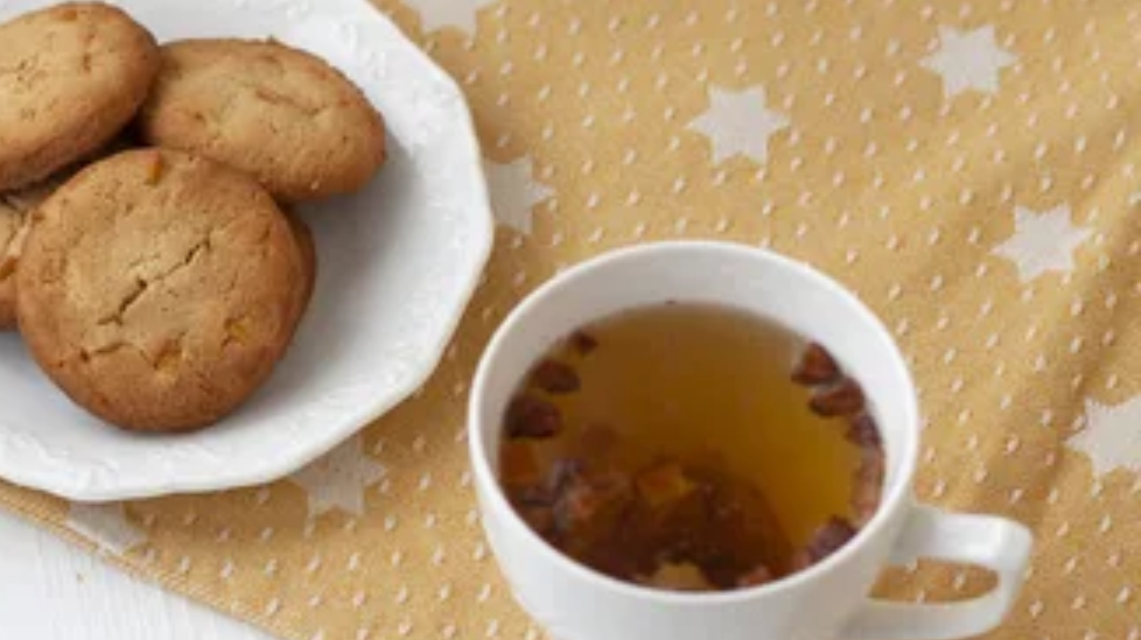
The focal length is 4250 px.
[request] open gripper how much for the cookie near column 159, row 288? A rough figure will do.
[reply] 7 cm
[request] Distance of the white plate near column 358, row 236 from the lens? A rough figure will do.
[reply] 102 cm
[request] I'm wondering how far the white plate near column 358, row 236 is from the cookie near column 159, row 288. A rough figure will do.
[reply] 7 cm
